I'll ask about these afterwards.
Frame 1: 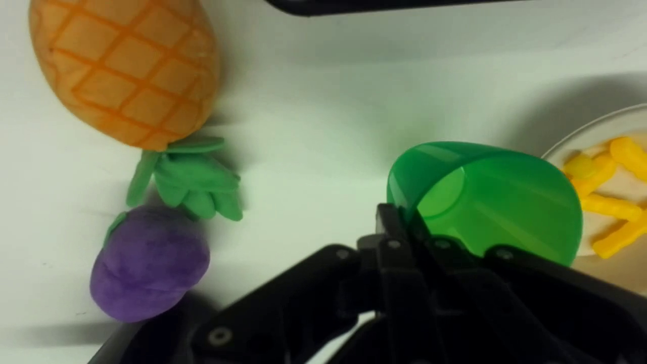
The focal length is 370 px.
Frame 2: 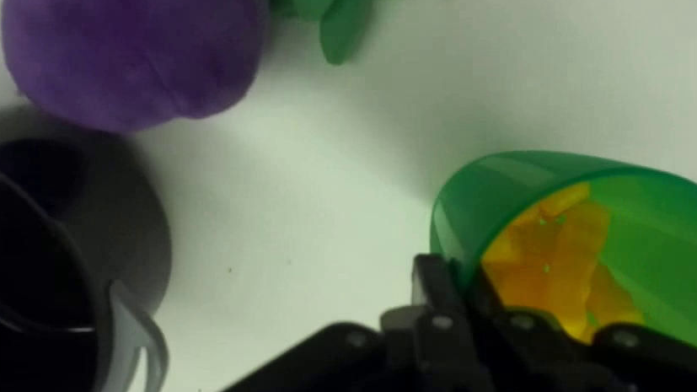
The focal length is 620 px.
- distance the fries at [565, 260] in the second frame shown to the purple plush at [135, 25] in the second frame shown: 15.5 centimeters
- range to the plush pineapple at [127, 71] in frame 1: 17.3 centimeters
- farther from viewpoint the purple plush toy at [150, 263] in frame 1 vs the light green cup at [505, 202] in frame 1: the purple plush toy
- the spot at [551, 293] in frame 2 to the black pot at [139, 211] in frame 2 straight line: 15.4 centimeters
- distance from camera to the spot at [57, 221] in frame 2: 17.5 centimeters
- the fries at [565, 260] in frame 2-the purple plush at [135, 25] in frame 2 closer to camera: the purple plush
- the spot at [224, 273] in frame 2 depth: 27.2 centimeters
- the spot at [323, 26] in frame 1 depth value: 22.6 centimeters
